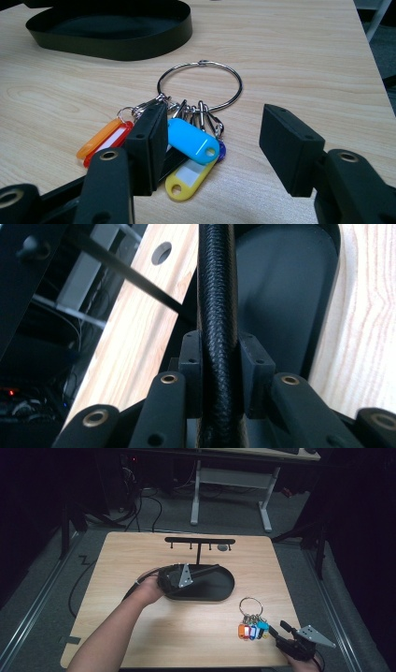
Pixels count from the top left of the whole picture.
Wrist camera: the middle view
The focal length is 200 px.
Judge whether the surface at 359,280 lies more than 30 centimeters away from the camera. No
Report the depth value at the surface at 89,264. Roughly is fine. 134 centimeters
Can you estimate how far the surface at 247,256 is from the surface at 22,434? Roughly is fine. 152 centimeters
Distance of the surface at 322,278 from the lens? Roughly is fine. 20 centimeters
